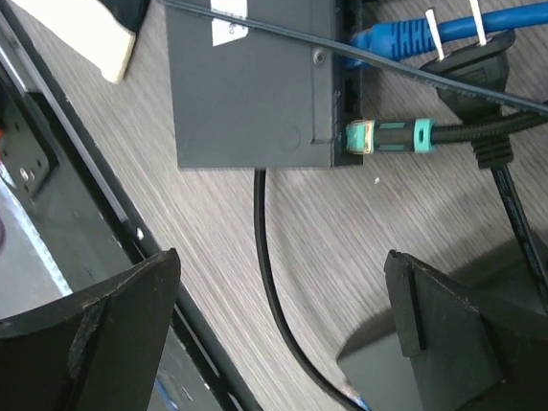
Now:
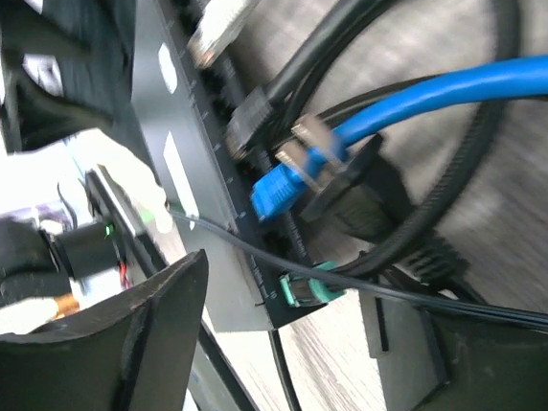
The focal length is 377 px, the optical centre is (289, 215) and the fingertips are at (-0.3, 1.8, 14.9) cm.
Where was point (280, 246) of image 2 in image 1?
[351, 97]
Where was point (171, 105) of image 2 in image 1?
out of view
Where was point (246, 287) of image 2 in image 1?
[309, 119]
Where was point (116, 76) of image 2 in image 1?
out of view
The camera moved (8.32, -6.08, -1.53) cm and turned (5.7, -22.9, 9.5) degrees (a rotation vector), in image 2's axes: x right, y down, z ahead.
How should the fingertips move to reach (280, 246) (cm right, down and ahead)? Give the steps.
Same point in image 1: (351, 97)
Lens distortion: small
Corrected for the turn = (351, 97) rotated by (-5.7, 22.9, -9.5) degrees = (500, 100)
Shift in x = 500 - 280 = 220 px
Pixels from centre = 500 - 289 = 211 px
Depth = (focal length × move right - pixels from centre × move ahead) / shift = (377 × 8.32 - 211 × (-1.53)) / 220 = (3136.64 - (-322.83)) / 220 = 3459.47 / 220 = 15.7 cm
Right of the camera = (x - centre x) × depth / focal length = (280 - 289) × 15.7 / 377 = -0.4 cm
Down from the camera = (y - centre y) × depth / focal length = (246 - 215) × 15.7 / 377 = 1.3 cm
From the fingertips = (right, down, depth) - fingertips = (-0.4, 1.3, 15.7) - (-0.3, 1.8, 14.9) = (-0.1, -0.5, 0.8) cm
Would the fingertips close on that exact spot? maybe
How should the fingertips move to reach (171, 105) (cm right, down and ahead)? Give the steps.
Same point in image 1: out of view, so can't triangulate
Depth by eye ≈ 17.0 cm
Right of the camera = (x - centre x) × depth / focal length = (171 - 289) × 17.0 / 377 = -5.3 cm
Down from the camera = (y - centre y) × depth / focal length = (105 - 215) × 17.0 / 377 = -5.0 cm
From the fingertips = (right, down, depth) - fingertips = (-5.3, -5.0, 17.0) - (-0.3, 1.8, 14.9) = (-5.0, -6.8, 2.1) cm
Would the fingertips close on that exact spot? no
